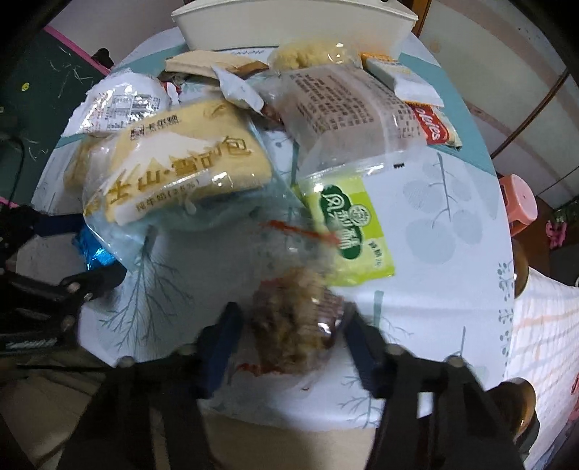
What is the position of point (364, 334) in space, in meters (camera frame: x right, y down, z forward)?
(0.033, 0.038, 0.089)

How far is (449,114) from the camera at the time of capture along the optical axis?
167mm

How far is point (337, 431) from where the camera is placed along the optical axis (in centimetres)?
10.0

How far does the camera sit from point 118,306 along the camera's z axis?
0.124 meters

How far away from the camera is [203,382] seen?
6.4cm

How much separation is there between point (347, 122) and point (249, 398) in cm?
16.7

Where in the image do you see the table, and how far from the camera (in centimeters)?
(452, 216), 13.7 centimeters

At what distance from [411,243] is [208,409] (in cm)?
16.9

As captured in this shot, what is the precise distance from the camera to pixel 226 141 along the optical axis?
11.7 cm

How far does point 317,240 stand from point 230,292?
0.201 ft

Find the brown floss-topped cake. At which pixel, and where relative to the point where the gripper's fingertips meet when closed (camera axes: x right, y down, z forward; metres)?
(297,325), offset (0.002, -0.001, -0.031)

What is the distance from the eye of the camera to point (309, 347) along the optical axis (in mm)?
96

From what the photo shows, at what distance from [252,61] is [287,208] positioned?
0.603ft

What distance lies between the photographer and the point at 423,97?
0.424 feet

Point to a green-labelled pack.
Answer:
[347, 227]

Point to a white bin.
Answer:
(289, 25)

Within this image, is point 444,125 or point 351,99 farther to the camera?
point 444,125

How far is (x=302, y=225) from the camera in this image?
13.6 cm

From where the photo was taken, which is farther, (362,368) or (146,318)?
(146,318)

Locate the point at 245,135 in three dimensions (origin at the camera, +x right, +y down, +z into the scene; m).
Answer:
(-0.028, -0.072, 0.126)
